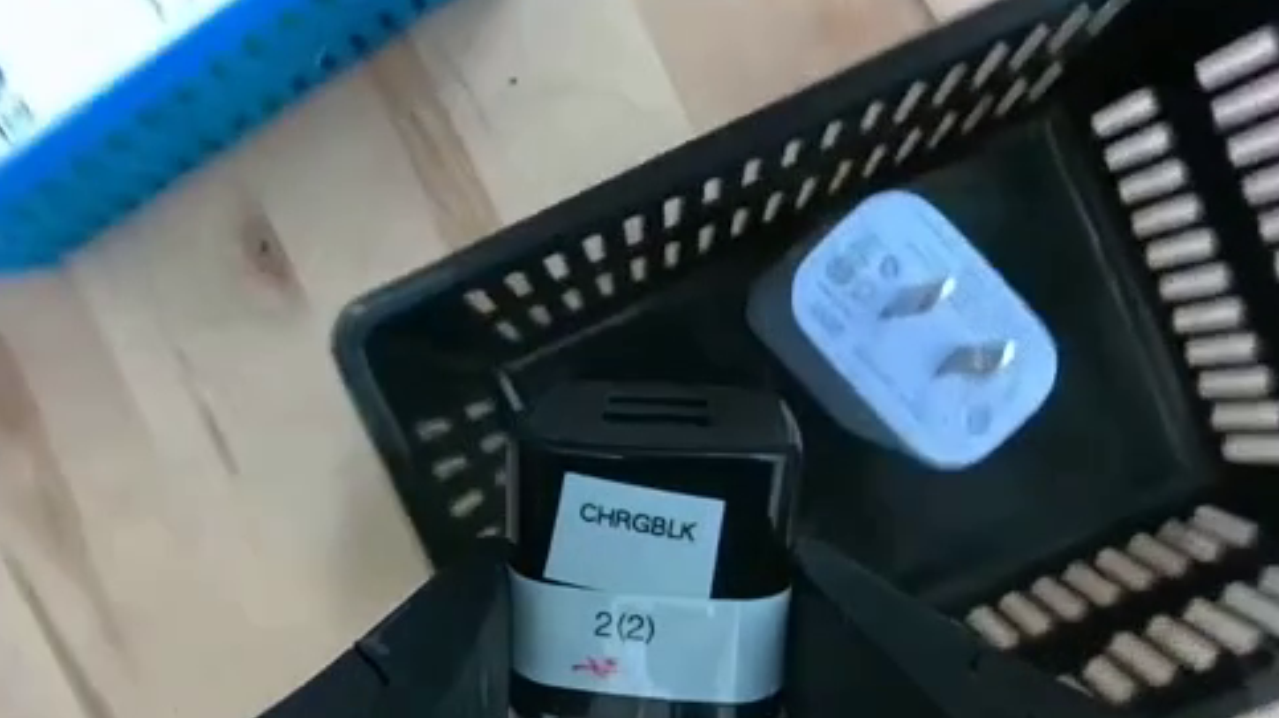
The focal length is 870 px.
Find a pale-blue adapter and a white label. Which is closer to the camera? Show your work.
Pale-blue adapter: at (917, 324), depth ≈ 13.7 cm
White label: at (642, 602), depth ≈ 8.9 cm
Depths: 8.9 < 13.7
Closer: white label
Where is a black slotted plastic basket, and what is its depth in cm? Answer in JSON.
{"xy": [1216, 364], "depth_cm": 17.1}
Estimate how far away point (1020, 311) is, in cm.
13.6
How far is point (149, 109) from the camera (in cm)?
13.3
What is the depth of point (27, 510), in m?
0.189
